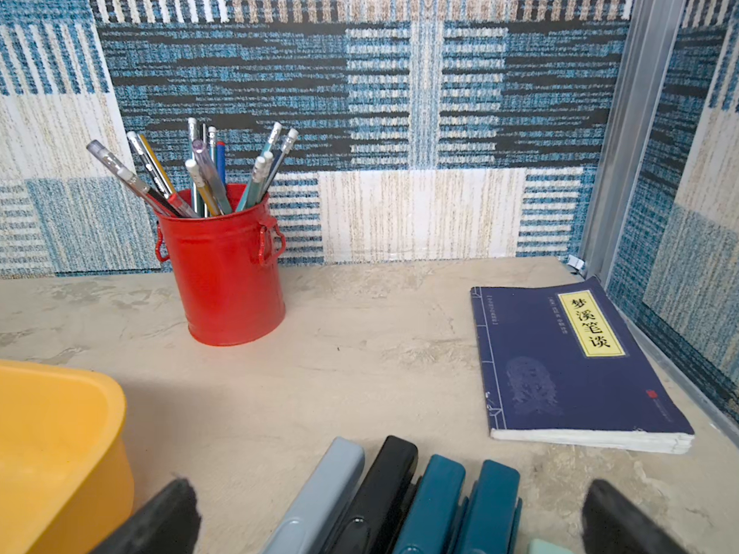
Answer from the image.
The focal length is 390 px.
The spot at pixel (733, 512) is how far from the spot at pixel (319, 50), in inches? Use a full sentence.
The actual distance between the spot at pixel (319, 50) and the spot at pixel (733, 512) is close to 19.3 in.

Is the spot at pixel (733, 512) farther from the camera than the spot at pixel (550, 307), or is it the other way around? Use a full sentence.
For the spot at pixel (733, 512) versus the spot at pixel (550, 307), the deeper object is the spot at pixel (550, 307).

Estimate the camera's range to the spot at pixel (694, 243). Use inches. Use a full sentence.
The distance from the camera to the spot at pixel (694, 243) is 14.2 in.

